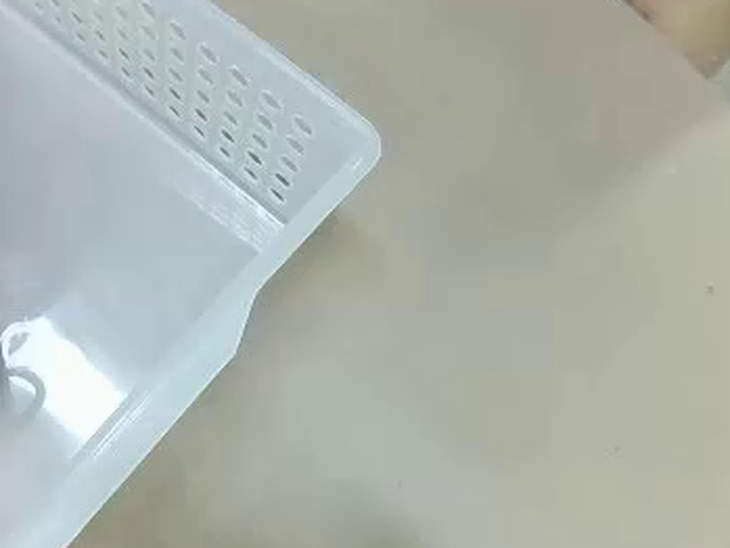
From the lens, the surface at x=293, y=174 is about 9.4 in away.
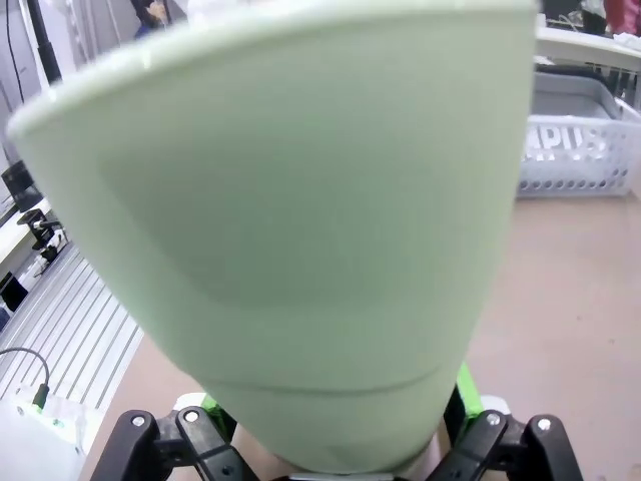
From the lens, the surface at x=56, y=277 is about 19.5 in away.
